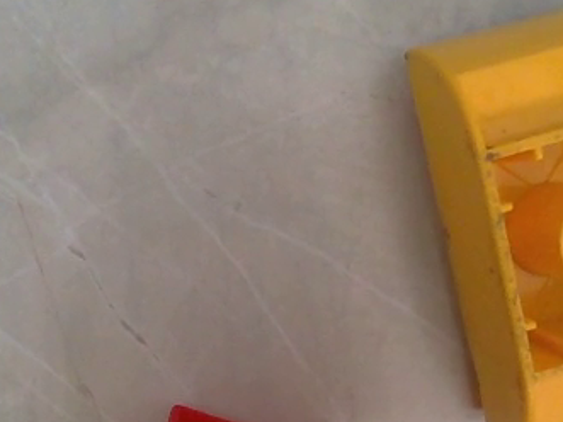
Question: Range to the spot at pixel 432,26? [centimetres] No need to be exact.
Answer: 11 cm

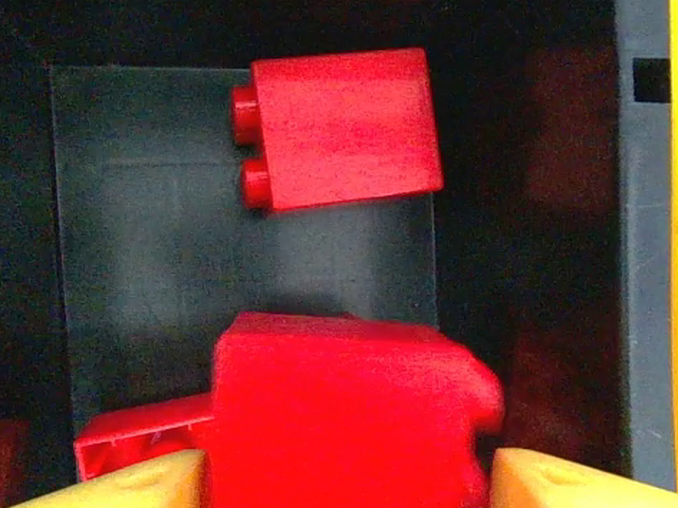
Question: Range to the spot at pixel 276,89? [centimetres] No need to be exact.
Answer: 12 cm

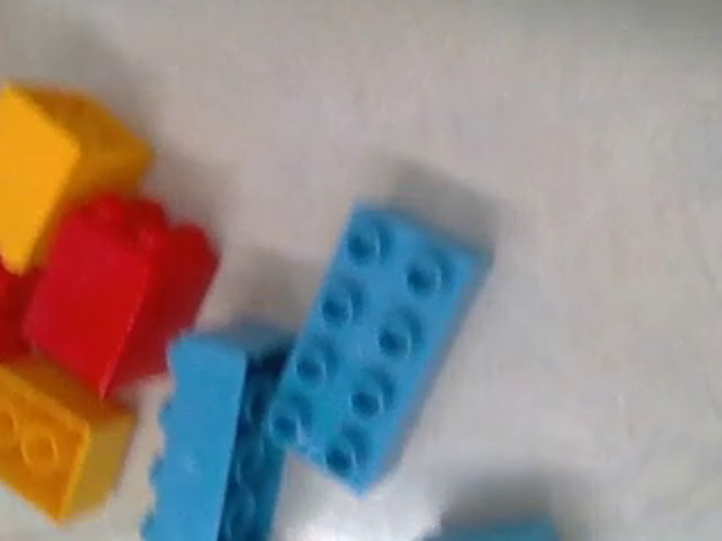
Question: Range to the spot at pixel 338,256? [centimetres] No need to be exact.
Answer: 21 cm

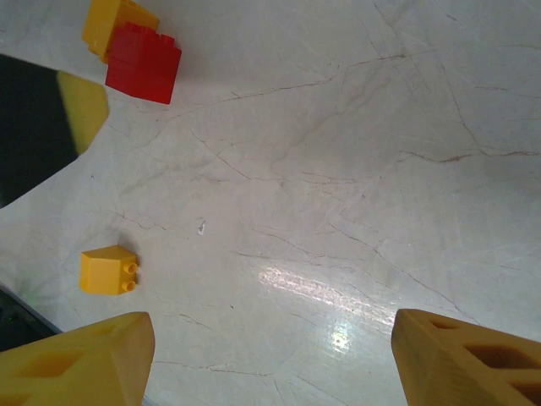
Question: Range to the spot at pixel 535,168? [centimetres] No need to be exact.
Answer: 13 cm

